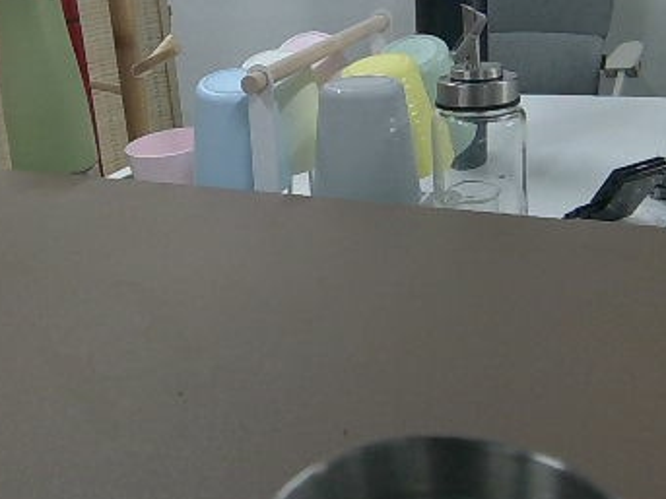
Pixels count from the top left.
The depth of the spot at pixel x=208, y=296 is 44.7 cm.
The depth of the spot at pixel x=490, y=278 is 44.4 cm.
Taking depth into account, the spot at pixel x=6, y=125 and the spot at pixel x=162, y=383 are 41.2 cm apart.
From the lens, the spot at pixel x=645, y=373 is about 36.2 cm away.
